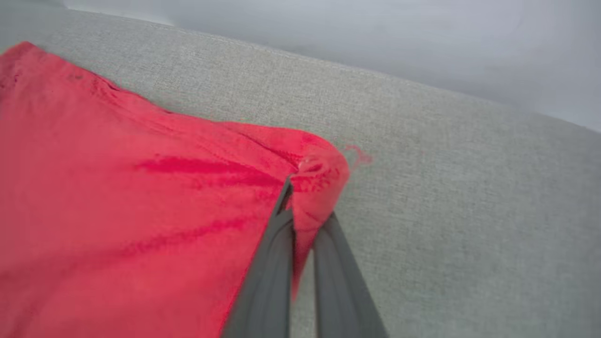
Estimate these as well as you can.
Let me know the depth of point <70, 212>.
approx. 17.4 centimetres
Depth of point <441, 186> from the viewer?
approx. 17.9 centimetres
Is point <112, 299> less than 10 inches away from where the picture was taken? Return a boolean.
true
